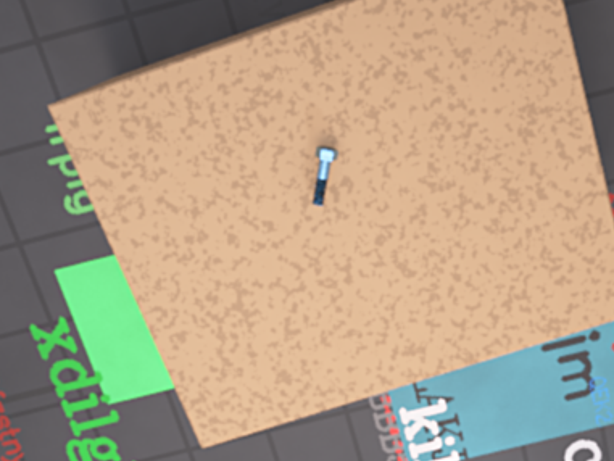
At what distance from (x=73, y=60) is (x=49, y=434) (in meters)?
0.17

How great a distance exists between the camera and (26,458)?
0.40 metres

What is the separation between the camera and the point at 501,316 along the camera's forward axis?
284 mm

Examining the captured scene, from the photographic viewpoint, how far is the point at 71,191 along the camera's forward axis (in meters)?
0.37

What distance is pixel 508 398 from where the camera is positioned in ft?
1.27

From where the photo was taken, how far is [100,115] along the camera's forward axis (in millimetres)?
270

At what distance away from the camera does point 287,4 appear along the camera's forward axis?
1.123ft

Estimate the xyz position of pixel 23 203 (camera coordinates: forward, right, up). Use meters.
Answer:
(0.368, -0.120, 0.011)

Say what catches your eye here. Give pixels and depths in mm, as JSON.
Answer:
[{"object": "bolt", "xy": [323, 173], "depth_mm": 267}, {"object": "box", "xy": [406, 215], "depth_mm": 275}]

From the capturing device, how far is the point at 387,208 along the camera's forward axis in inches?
10.82

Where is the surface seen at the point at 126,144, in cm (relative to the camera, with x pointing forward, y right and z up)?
(27.2, -5.7, 2.7)

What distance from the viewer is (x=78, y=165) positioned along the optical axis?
0.27 m
